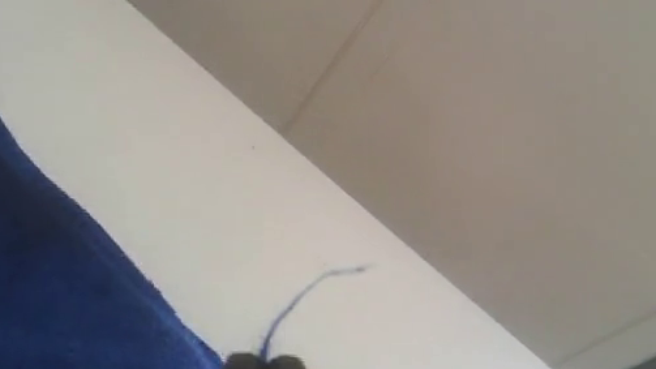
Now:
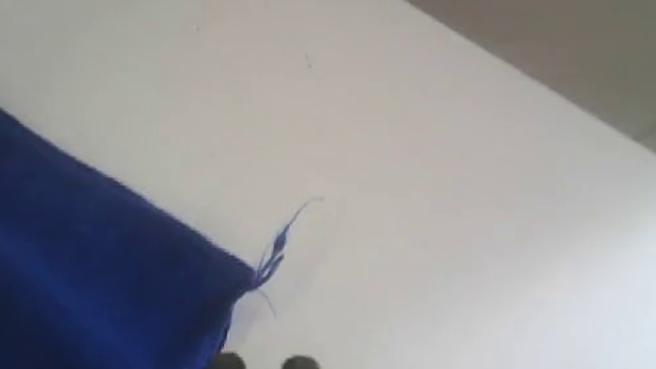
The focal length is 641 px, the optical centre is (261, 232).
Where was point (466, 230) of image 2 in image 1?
out of view
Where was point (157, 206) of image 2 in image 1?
[213, 349]
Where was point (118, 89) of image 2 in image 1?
[197, 265]
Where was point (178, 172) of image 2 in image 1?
[228, 329]
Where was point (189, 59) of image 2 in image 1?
[244, 253]
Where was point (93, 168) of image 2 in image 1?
[176, 316]
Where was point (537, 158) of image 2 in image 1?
[471, 366]
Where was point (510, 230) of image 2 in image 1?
out of view
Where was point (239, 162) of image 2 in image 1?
[269, 329]
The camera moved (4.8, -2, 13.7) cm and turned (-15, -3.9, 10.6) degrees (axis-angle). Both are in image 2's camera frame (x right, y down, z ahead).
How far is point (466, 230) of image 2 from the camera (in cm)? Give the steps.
Same point in image 1: out of view, so can't triangulate
Depth by eye ≈ 33.2 cm
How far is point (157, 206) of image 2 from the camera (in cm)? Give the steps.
Same point in image 1: (213, 349)
Lens distortion: small
Corrected for the turn = (213, 349) rotated by (15, 3.9, -10.6) degrees = (264, 183)
Parallax in x = 264 − 157 = 107 px
Pixels from centre = 264 − 261 = 3 px
Depth = (focal length × move right − pixels from centre × move ahead) ÷ parallax = (641 × 4.8 − 3 × 13.7) ÷ 107 = (3076.8 − 41.1) ÷ 107 = 3035.7 ÷ 107 = 28.4 cm
